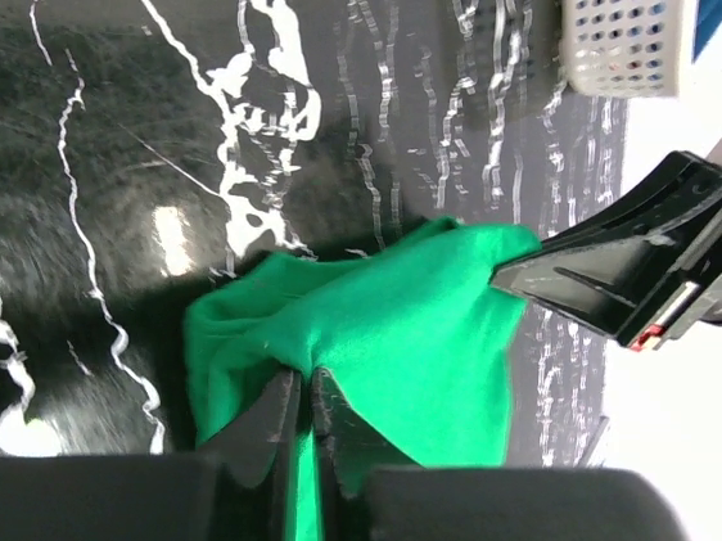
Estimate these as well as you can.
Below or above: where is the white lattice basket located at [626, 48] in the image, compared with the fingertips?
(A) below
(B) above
(B)

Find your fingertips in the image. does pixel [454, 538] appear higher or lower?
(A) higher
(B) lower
(B)

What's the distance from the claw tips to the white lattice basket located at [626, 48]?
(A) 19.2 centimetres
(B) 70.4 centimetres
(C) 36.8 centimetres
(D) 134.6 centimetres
(C)

